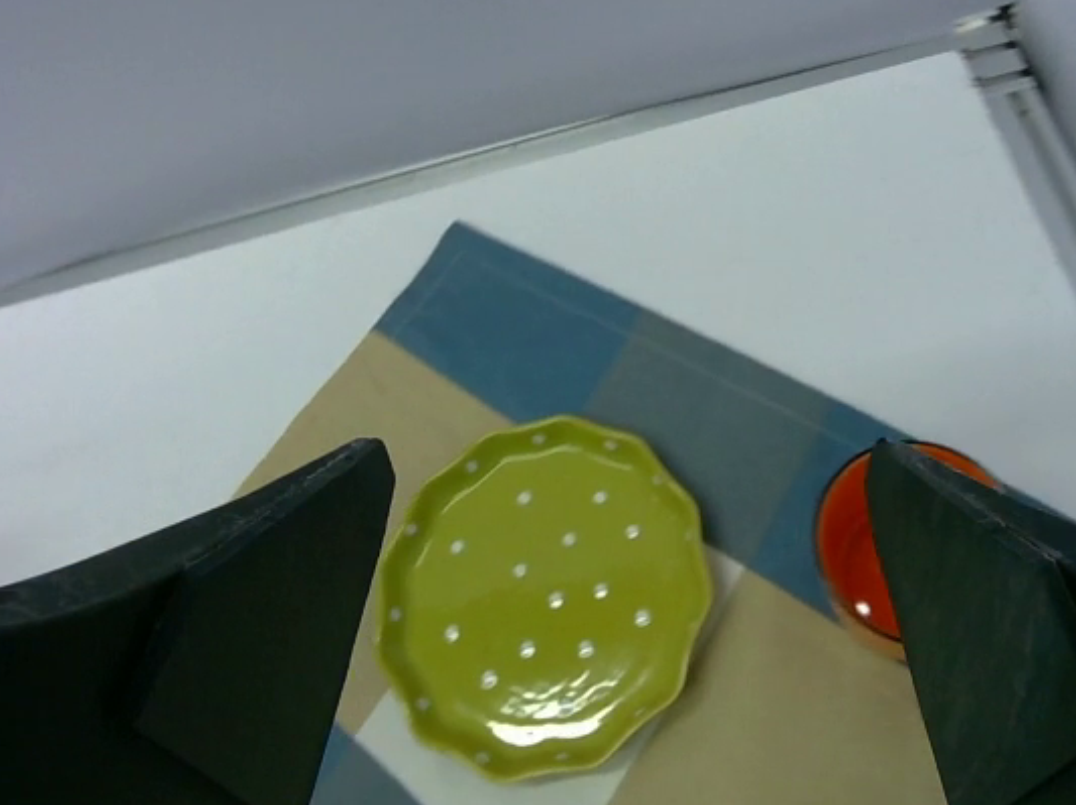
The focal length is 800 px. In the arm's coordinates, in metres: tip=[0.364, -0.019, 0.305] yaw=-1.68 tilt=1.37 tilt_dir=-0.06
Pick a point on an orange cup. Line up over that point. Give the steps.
Orange cup: at (842, 529)
Where the gripper would land: (769, 665)
Gap right in the picture ≈ 0.043 m
Gap up in the picture ≈ 0.047 m
Picture right, in the arm's axes = (cos(yaw), sin(yaw)) = (cos(-1.68), sin(-1.68)) = (-0.109, -0.994)
Picture up, in the arm's axes = (-sin(yaw), cos(yaw)) = (0.994, -0.109)
Move = gap right × picture right + gap up × picture up = 0.043 × (-0.109, -0.994) + 0.047 × (0.994, -0.109) = (0.042, -0.048) m
Goal = tip + move = (0.364, -0.019) + (0.042, -0.048) = (0.406, -0.067) m
Length of the move = √(0.042² + (-0.048)²) = 0.064 m
Lined up already (within 0.02 m)? 0.064 ≥ 0.02, so no
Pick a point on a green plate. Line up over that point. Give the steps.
Green plate: at (546, 584)
Where the gripper would land: (769, 665)
Gap right in the picture ≈ -0.120 m
Gap up in the picture ≈ 0.046 m
Picture right, in the arm's axes = (cos(yaw), sin(yaw)) = (cos(-1.68), sin(-1.68)) = (-0.109, -0.994)
Picture up, in the arm's axes = (-sin(yaw), cos(yaw)) = (0.994, -0.109)
Move = gap right × picture right + gap up × picture up = -0.120 × (-0.109, -0.994) + 0.046 × (0.994, -0.109) = (0.059, 0.114) m
Goal = tip + move = (0.364, -0.019) + (0.059, 0.114) = (0.423, 0.095) m
Length of the move = √(0.059² + 0.114²) = 0.128 m
Lined up already (within 0.02 m)? 0.128 ≥ 0.02, so no
